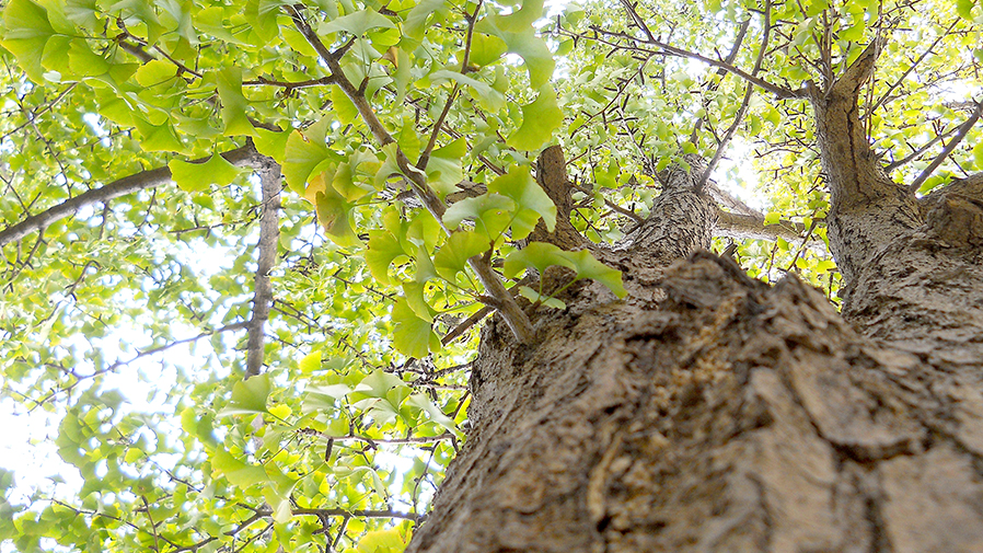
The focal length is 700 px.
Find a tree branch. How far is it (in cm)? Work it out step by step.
Location: (417, 182)
Edge pixels: (292, 8), (529, 343)
Span in the image = sqrt((529 - 292)^2 + (343 - 8)^2) = 410 px
Actual span ≈ 55.1 cm
Depth = focal length * actual span / span in the image = 700 * 55.1 / 410 = 94.1 cm
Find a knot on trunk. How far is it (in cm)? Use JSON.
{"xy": [958, 221], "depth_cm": 115.7}
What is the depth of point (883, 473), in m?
0.592
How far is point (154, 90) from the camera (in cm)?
103.3
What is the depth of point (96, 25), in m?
1.007
